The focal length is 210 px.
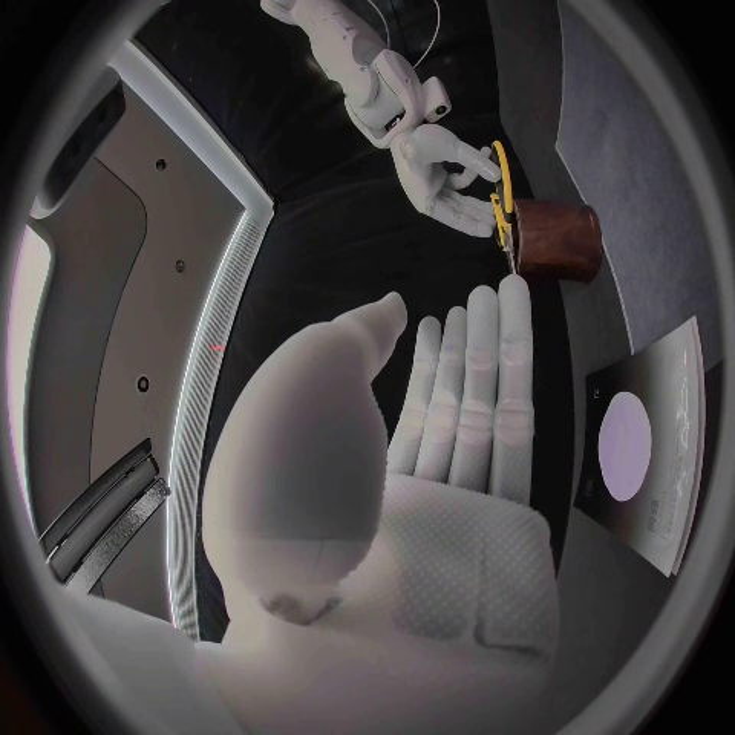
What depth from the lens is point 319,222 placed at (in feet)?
3.62

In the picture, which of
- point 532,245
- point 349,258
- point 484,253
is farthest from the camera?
point 349,258

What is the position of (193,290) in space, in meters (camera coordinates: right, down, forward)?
(-1.095, -0.385, 0.986)

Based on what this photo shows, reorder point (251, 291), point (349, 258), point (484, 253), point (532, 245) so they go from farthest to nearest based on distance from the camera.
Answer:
point (251, 291)
point (349, 258)
point (484, 253)
point (532, 245)

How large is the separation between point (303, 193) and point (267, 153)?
36.3cm

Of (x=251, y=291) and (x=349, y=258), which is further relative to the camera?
(x=251, y=291)

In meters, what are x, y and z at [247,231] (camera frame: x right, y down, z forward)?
(-0.904, -0.803, 1.258)

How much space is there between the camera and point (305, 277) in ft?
3.35

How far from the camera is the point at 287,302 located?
1.04m

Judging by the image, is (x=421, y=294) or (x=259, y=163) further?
(x=259, y=163)

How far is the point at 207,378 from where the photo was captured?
111.1cm

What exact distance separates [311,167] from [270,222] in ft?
1.65

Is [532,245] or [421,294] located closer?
[532,245]

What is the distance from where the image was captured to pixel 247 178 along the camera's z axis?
3.653 ft

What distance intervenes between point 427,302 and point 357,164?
99.4 centimetres

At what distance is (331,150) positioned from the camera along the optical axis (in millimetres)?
1045

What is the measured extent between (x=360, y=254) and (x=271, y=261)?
0.72 meters

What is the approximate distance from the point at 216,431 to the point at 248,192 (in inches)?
53.28

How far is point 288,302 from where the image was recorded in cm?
103.3

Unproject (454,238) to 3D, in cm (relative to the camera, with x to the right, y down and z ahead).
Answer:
(33.4, -40.9, 72.2)

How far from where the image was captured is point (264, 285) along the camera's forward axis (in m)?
1.20

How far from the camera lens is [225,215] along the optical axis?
1.08 metres

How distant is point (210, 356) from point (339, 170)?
1.30 metres
